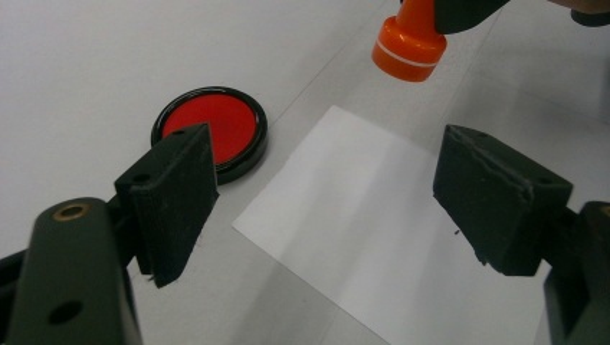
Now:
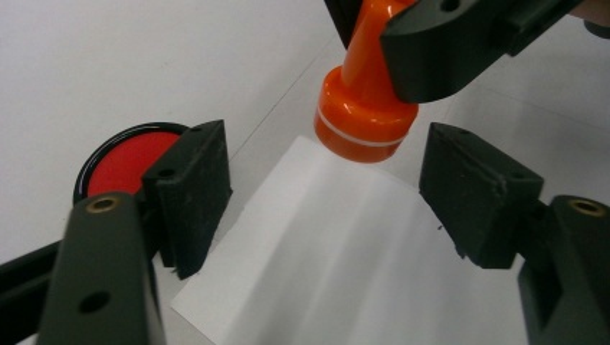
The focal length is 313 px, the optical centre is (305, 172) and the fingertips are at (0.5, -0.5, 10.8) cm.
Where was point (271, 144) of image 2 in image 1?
[309, 110]
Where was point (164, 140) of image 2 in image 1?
[223, 102]
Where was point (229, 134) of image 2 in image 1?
[271, 102]
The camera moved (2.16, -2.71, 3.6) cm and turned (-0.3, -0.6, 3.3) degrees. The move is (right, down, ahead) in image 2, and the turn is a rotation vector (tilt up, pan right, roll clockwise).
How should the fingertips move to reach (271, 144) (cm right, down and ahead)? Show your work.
Same point in image 1: (309, 110)
Lens distortion: small
Without the rotation = (309, 110) rotated by (0.3, 0.6, -3.3) degrees = (309, 108)
Disparity in x = 309 - 271 = 38 px
Pixels from centre = 309 - 305 = 4 px
Depth = (focal length * move right - pixels from centre * move ahead) / disparity = (313 * 2.16 - 4 * 3.6) / 38 = (676.08 - 14.4) / 38 = 661.68 / 38 = 17.4 cm
Right of the camera = (x - centre x) * depth / focal length = (271 - 305) * 17.4 / 313 = -1.9 cm
Down from the camera = (y - centre y) * depth / focal length = (144 - 172) * 17.4 / 313 = -1.6 cm
Offset = (right, down, depth) - fingertips = (-1.9, -1.6, 17.4) - (0.5, -0.5, 10.8) = (-2.4, -1.1, 6.6) cm
Between the fingers? no
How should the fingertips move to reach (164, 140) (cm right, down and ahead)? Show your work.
Same point in image 1: (223, 102)
Lens distortion: small
Without the rotation = (223, 102) rotated by (0.3, 0.6, -3.3) degrees = (222, 105)
Disparity in x = 222 - 164 = 58 px
Pixels from centre = 222 - 305 = -83 px
Depth = (focal length * move right - pixels from centre * move ahead) / disparity = (313 * 2.16 - (-83) * 3.6) / 58 = (676.08 - (-298.8)) / 58 = 974.88 / 58 = 16.8 cm
Right of the camera = (x - centre x) * depth / focal length = (164 - 305) * 16.8 / 313 = -7.6 cm
Down from the camera = (y - centre y) * depth / focal length = (140 - 172) * 16.8 / 313 = -1.7 cm
Offset = (right, down, depth) - fingertips = (-7.6, -1.7, 16.8) - (0.5, -0.5, 10.8) = (-8.1, -1.2, 6.0) cm
Between the fingers? no
